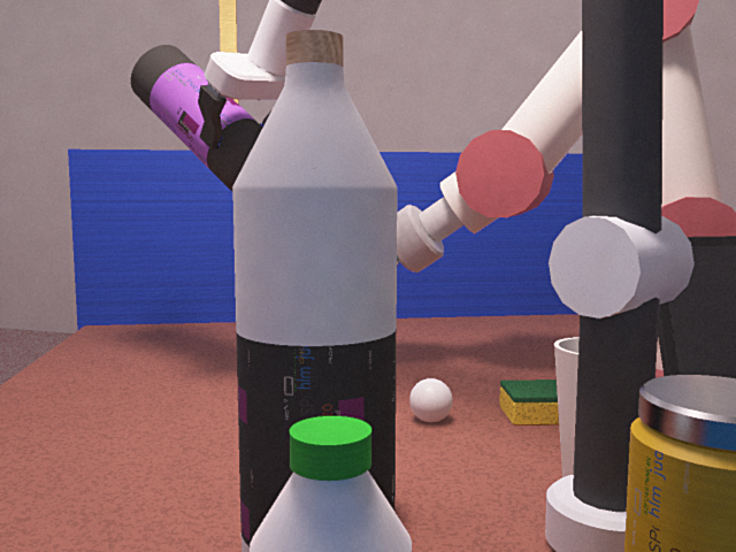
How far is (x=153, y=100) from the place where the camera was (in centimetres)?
77.9

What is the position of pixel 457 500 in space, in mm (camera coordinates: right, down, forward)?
(67, 168, 510)

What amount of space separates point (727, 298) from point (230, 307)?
2.652 feet

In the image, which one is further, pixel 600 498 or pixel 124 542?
pixel 124 542

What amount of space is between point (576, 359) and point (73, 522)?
37.9 centimetres

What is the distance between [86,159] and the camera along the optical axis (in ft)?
3.676

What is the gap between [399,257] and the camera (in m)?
0.832

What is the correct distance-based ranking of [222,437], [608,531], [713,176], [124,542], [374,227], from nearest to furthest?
[374,227], [608,531], [124,542], [222,437], [713,176]

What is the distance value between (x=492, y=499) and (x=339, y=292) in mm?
262

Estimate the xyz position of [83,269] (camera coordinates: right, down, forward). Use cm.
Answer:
(-47.6, -1.1, 114.2)

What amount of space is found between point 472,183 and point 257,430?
49.6cm

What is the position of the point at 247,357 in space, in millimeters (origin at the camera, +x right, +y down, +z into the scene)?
(-62, 42, 352)

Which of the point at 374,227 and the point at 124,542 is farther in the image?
the point at 124,542

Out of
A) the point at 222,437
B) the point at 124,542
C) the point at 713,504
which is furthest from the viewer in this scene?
the point at 222,437

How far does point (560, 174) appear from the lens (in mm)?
1227

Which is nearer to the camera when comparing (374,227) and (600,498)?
(374,227)

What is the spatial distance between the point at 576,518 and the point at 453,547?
3.23 inches

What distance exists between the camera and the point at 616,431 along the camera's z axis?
0.413 metres

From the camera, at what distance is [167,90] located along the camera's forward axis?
0.765 metres

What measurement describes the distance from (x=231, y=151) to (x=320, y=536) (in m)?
0.555

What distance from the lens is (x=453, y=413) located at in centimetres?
70.8

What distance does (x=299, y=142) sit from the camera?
0.334m

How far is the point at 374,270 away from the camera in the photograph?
0.344 m
